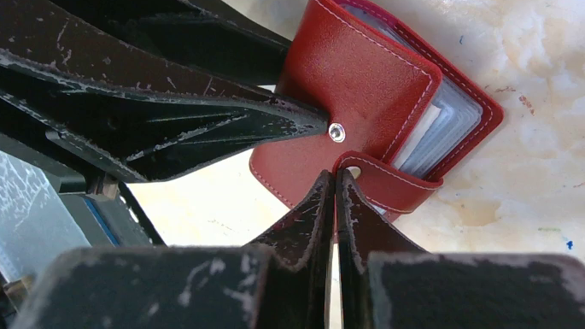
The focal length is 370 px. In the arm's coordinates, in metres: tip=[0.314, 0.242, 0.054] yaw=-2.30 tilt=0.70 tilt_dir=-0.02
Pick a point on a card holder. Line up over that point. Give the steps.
Card holder: at (414, 114)
Spot straight below the gripper: (375, 144)
Error right in the image ~ 0.028 m
Error up in the image ~ 0.029 m
Image right, in the arm's axes = (cos(yaw), sin(yaw)) = (cos(-2.30), sin(-2.30)) = (-0.666, -0.746)
Image up, in the arm's axes = (-sin(yaw), cos(yaw)) = (0.746, -0.666)
Move = error right * image right + error up * image up = 0.028 * (-0.666, -0.746) + 0.029 * (0.746, -0.666) = (0.003, -0.040) m
Target = tip + move = (0.314, 0.242) + (0.003, -0.040) = (0.317, 0.202) m
Length of the move = sqrt(0.003**2 + (-0.040)**2) = 0.040 m
Already lined up (within 0.02 m)? 0.040 >= 0.02, so no
